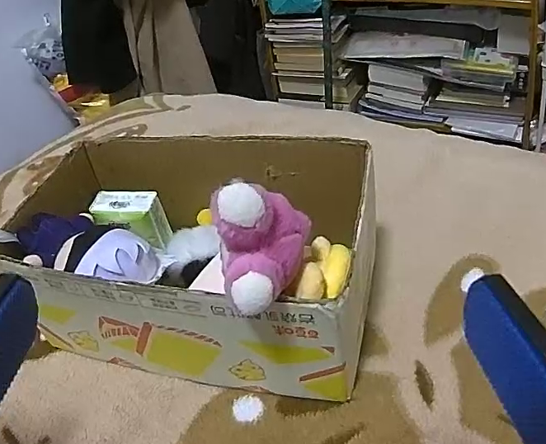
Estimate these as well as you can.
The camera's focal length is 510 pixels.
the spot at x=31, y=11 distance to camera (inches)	49
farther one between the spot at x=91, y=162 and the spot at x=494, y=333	spot at x=91, y=162
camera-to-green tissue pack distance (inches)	15
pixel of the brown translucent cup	brown translucent cup not found
